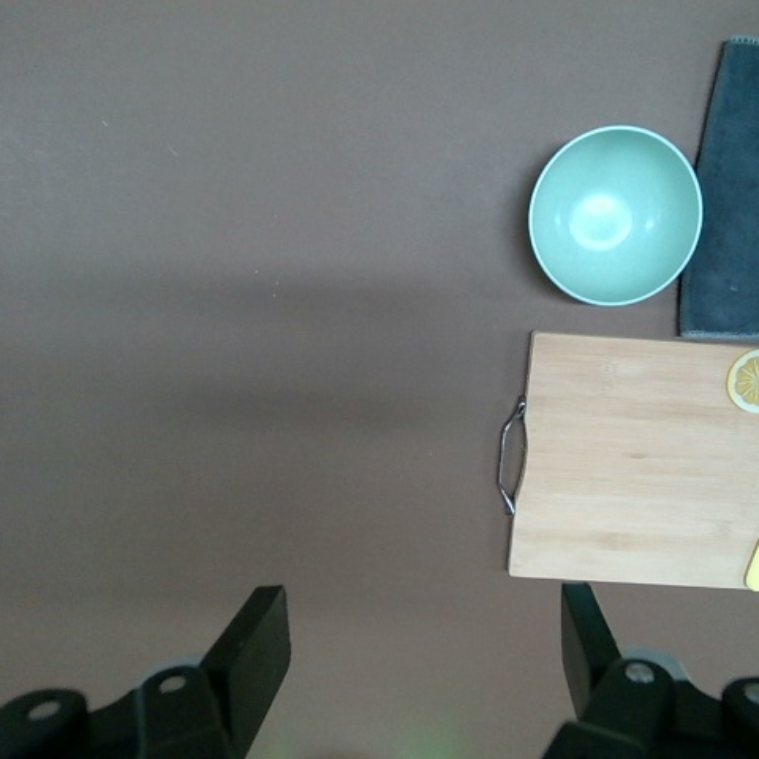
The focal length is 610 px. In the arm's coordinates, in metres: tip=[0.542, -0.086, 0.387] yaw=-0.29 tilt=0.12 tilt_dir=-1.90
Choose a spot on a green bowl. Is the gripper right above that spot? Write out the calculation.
Green bowl: at (614, 212)
Where the gripper would land: (450, 345)
Error right in the picture ≈ 0.137 m
Error up in the picture ≈ 0.111 m
Picture right, in the arm's axes = (cos(yaw), sin(yaw)) = (cos(-0.29), sin(-0.29)) = (0.958, -0.286)
Picture up, in the arm's axes = (-sin(yaw), cos(yaw)) = (0.286, 0.958)
Move = error right · picture right + error up · picture up = 0.137 · (0.958, -0.286) + 0.111 · (0.286, 0.958) = (0.163, 0.067) m
New position = tip + move = (0.542, -0.086) + (0.163, 0.067) = (0.705, -0.019) m
Length of the move = √(0.163² + 0.067²) = 0.176 m
Lined up (within 0.02 m)? 0.176 ≥ 0.02, so no
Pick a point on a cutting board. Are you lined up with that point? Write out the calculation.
Cutting board: at (649, 478)
Where the gripper would land: (450, 345)
Error right in the picture ≈ 0.180 m
Error up in the picture ≈ -0.126 m
Picture right, in the arm's axes = (cos(yaw), sin(yaw)) = (cos(-0.29), sin(-0.29)) = (0.958, -0.286)
Picture up, in the arm's axes = (-sin(yaw), cos(yaw)) = (0.286, 0.958)
Move = error right · picture right + error up · picture up = 0.180 · (0.958, -0.286) + (-0.126) · (0.286, 0.958) = (0.136, -0.172) m
New position = tip + move = (0.542, -0.086) + (0.136, -0.172) = (0.678, -0.258) m
Length of the move = √(0.136² + (-0.172)²) = 0.219 m
Lined up (within 0.02 m)? 0.219 ≥ 0.02, so no
